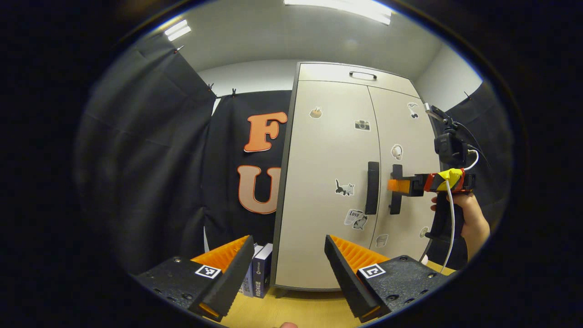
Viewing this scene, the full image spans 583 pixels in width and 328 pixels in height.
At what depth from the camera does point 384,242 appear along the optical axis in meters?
0.301

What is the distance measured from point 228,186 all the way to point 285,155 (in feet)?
2.147

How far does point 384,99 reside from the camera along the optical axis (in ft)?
1.235

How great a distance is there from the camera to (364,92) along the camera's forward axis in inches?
15.63

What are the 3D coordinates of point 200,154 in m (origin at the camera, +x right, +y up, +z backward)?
(-0.581, 0.087, -0.811)

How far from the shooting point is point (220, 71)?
1731 millimetres

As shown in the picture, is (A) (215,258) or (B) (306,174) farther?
(B) (306,174)

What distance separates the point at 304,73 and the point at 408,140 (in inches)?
18.07

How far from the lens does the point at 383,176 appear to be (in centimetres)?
33.7

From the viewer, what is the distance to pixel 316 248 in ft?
1.109

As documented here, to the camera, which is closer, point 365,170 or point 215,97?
point 365,170

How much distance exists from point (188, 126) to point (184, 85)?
31.7cm

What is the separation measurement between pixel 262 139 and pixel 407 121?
779mm

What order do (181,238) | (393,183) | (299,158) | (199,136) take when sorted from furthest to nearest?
(199,136), (181,238), (299,158), (393,183)

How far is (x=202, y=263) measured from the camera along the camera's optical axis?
0.224 ft

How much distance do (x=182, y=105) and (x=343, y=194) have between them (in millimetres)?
986

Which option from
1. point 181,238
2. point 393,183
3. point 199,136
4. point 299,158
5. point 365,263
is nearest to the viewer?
point 365,263

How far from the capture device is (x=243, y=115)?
955mm

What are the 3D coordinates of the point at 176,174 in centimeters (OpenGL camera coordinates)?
(-63.8, -5.3, -64.0)

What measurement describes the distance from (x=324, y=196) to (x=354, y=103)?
1.117 feet

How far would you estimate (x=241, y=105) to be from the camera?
985mm

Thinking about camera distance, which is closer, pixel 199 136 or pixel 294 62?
pixel 199 136

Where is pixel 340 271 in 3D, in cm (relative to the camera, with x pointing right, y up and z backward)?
(3.9, -9.3, -8.0)
